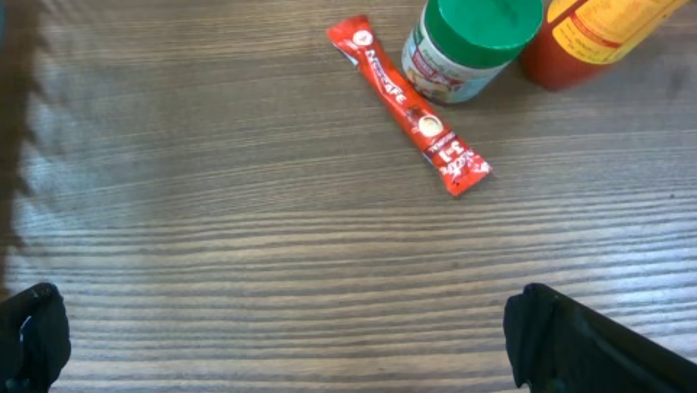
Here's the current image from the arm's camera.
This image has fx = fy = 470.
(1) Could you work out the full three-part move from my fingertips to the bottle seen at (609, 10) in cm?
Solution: right: 18.8 centimetres, up: 2.0 centimetres, forward: 21.4 centimetres
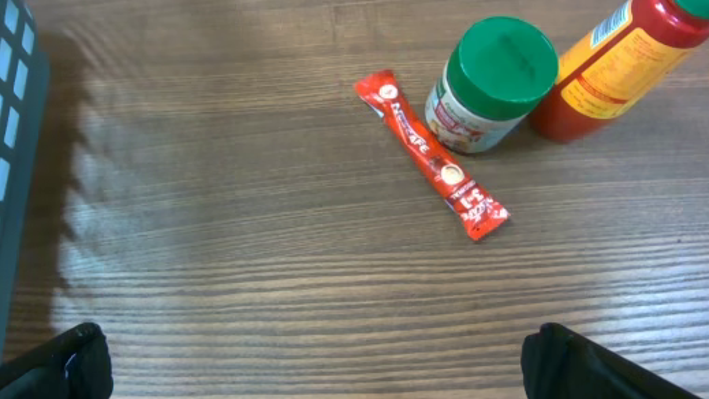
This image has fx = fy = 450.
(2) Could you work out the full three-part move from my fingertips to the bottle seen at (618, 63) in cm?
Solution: right: 18.7 centimetres, up: 2.2 centimetres, forward: 21.5 centimetres
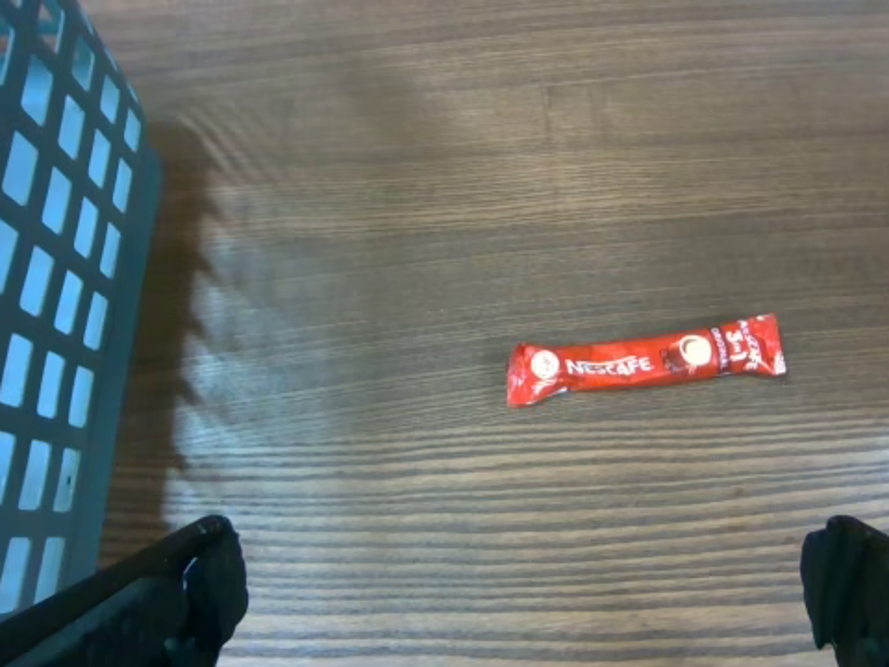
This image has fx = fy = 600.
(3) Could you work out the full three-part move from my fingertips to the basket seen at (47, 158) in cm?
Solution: left: 19.7 centimetres, up: 3.1 centimetres, forward: 17.7 centimetres
